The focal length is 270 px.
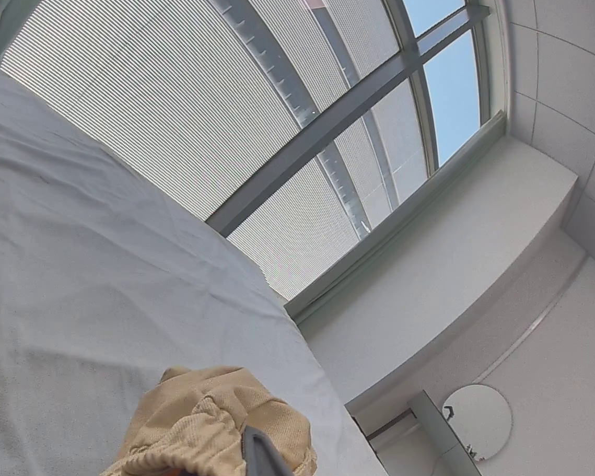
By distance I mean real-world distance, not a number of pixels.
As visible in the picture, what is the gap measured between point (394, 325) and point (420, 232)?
0.78 m

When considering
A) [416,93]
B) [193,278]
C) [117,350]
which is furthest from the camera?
[416,93]

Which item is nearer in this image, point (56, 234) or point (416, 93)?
point (56, 234)

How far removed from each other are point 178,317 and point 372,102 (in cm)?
155.9

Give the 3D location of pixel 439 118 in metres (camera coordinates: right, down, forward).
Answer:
(1.129, -0.941, 2.038)

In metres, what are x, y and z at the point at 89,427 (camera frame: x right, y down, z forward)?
(-0.189, 0.174, 0.162)

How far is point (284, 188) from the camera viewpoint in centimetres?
155.5

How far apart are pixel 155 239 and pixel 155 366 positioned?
42.1 centimetres

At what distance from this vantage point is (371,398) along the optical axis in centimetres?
201.2

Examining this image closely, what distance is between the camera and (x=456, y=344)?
2.26 m

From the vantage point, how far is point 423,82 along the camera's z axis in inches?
67.24

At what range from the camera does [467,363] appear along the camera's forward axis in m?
2.15

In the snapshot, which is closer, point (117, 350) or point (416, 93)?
point (117, 350)

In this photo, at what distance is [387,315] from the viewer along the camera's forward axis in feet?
6.50

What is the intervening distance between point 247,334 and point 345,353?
146.5cm

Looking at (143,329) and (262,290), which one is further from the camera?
(262,290)

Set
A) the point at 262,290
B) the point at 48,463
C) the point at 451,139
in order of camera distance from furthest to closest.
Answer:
the point at 451,139, the point at 262,290, the point at 48,463

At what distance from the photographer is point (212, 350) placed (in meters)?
0.47

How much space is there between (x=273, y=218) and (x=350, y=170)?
59.7 cm

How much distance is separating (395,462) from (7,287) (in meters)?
2.80

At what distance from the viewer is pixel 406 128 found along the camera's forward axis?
189.9cm

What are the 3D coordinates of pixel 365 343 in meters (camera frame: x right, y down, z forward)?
(0.532, 0.752, 1.930)

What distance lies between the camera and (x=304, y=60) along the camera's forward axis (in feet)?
4.29
